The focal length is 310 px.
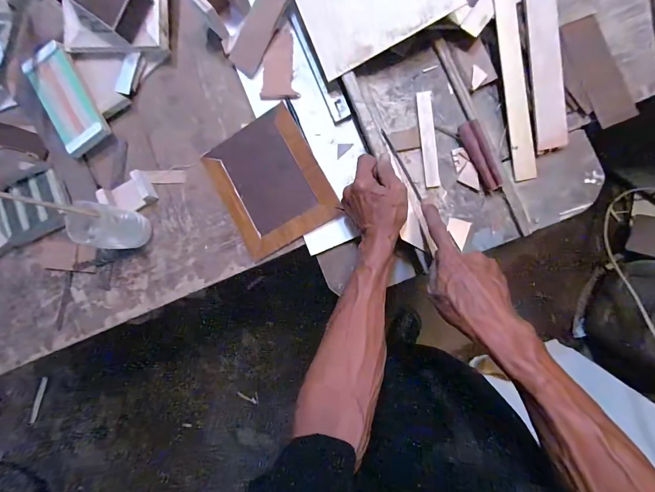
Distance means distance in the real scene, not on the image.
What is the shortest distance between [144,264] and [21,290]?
22.5 cm

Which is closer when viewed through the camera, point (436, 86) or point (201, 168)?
point (436, 86)

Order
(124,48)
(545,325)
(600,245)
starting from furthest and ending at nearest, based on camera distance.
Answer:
(545,325) → (600,245) → (124,48)

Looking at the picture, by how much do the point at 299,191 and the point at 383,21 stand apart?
10.19 inches

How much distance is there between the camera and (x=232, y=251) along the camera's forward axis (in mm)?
502

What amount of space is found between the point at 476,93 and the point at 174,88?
1.565 feet

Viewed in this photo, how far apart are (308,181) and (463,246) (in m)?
0.247

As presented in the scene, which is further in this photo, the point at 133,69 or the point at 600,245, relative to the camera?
the point at 600,245

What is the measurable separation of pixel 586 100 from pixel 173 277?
2.189 feet

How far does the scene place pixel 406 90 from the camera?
0.460 meters

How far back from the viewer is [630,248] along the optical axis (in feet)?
3.207

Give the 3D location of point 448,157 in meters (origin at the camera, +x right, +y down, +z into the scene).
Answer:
(0.174, -0.128, 0.447)

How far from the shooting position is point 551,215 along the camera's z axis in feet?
1.453

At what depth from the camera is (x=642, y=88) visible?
0.430 metres

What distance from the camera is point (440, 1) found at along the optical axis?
41.0 cm

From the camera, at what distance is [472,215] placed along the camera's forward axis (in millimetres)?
442

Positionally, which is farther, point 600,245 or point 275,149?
point 600,245

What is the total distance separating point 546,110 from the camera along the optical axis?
1.412 ft

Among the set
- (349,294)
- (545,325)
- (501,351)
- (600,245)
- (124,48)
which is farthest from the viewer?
(545,325)

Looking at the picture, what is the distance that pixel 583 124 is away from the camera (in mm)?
435

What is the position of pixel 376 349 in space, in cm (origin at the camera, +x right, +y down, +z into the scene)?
(5.2, 11.0, 33.1)

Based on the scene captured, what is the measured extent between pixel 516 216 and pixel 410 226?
0.481ft

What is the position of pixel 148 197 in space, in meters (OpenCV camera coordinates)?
(-0.292, -0.079, 0.507)
